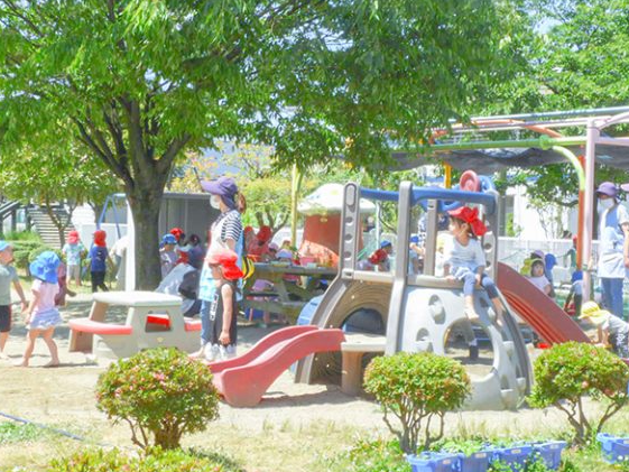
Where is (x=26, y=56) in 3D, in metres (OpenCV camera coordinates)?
(-3.79, -2.36, 16.34)

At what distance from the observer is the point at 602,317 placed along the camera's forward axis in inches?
504

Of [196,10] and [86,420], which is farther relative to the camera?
[196,10]

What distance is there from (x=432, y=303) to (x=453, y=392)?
2.77 metres

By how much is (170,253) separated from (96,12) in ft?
17.5

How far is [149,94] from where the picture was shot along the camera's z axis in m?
16.6

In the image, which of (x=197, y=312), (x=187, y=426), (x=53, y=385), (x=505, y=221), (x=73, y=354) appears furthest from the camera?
(x=505, y=221)

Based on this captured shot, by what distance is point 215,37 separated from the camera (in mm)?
14503

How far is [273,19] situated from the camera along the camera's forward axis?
16.1 metres

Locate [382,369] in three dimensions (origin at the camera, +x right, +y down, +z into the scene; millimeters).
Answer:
(430, 838, 7785)

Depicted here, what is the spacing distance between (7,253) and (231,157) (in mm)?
29548

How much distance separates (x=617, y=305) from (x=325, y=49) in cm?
487

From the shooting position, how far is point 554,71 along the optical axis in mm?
31530

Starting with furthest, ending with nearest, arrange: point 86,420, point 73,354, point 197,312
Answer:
point 197,312
point 73,354
point 86,420

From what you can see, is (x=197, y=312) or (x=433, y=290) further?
(x=197, y=312)

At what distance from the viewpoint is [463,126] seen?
18.9m

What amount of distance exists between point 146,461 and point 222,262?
7433 mm

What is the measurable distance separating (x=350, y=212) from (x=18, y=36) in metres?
6.51

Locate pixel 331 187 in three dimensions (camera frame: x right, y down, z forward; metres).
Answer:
(0.27, -0.76, 19.64)

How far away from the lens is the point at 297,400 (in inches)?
420

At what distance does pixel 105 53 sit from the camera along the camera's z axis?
1465 centimetres

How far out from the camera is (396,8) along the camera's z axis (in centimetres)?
1510

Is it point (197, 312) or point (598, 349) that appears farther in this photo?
point (197, 312)
